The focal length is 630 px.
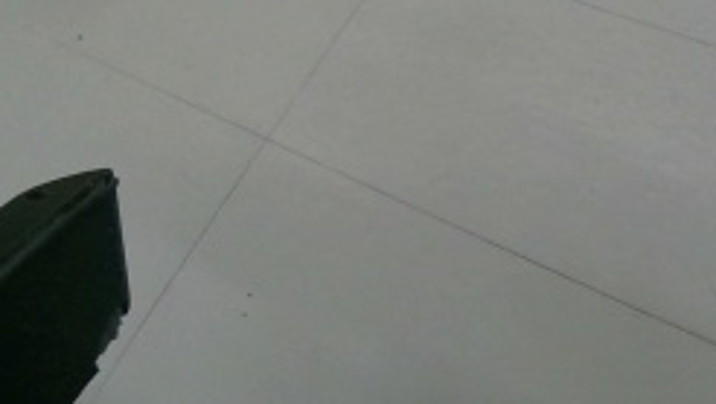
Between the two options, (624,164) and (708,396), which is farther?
(624,164)

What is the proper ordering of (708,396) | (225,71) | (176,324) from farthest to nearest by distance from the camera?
1. (225,71)
2. (176,324)
3. (708,396)

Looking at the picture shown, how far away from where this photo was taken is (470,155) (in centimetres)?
19.6

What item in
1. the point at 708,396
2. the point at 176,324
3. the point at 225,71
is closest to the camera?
the point at 708,396

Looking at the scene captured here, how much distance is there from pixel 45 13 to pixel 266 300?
0.15 metres

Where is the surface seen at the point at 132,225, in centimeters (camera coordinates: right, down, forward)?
(-7.0, 0.7, 19.9)

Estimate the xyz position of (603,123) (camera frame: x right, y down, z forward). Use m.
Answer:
(0.077, -0.025, 0.195)

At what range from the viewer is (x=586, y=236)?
7.16 inches

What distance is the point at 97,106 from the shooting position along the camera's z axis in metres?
0.22

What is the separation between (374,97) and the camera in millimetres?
208

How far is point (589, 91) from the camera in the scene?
20.0 cm

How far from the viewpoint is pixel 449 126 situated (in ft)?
0.66

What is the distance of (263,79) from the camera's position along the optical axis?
0.707ft

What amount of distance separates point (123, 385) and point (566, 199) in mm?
137

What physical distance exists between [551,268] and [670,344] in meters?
0.04

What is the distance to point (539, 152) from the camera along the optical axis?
19.4 cm

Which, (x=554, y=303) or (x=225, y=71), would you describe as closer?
(x=554, y=303)

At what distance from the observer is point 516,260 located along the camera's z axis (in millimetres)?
181

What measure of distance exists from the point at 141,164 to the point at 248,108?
39 mm

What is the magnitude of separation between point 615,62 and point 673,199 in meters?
0.05

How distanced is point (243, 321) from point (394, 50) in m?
0.10

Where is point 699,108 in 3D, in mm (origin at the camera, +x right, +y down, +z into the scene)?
(108, -29, 194)

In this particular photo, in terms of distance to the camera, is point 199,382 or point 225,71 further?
point 225,71
